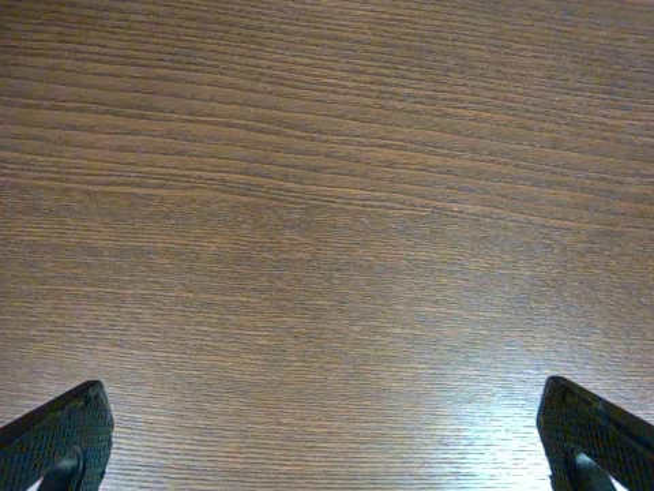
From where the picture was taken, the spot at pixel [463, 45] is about 20 cm away.
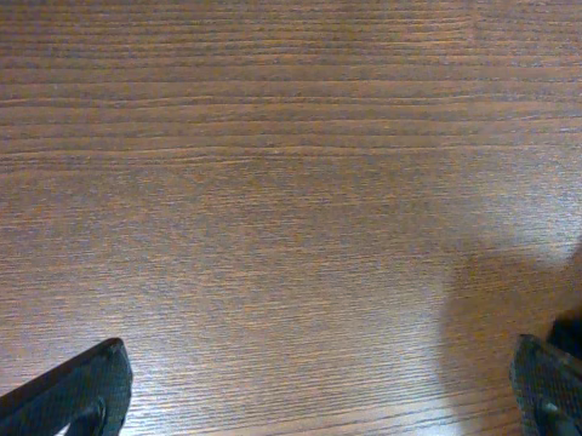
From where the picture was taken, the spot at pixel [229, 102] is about 19 cm away.
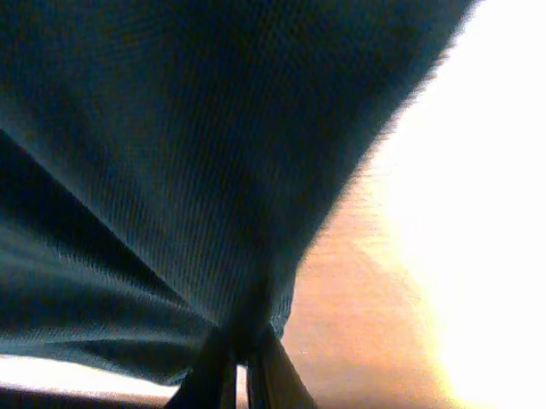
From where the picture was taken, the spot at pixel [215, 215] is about 10 cm away.
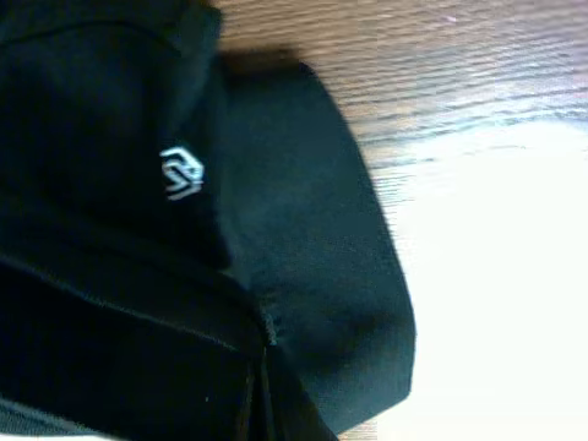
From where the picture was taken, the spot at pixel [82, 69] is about 14 cm away.
